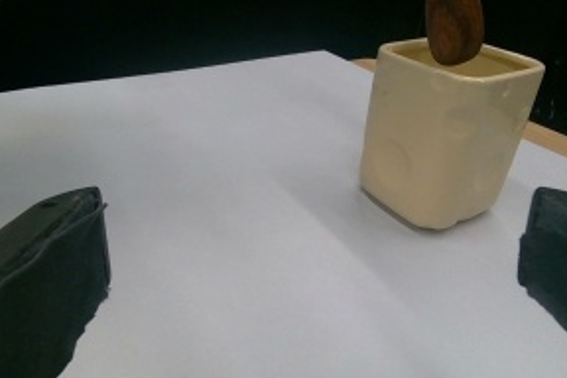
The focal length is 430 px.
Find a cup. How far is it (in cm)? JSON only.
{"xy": [447, 111], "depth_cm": 24.1}
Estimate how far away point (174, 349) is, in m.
0.207
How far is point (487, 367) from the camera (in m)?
0.205
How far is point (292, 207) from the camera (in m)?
0.310
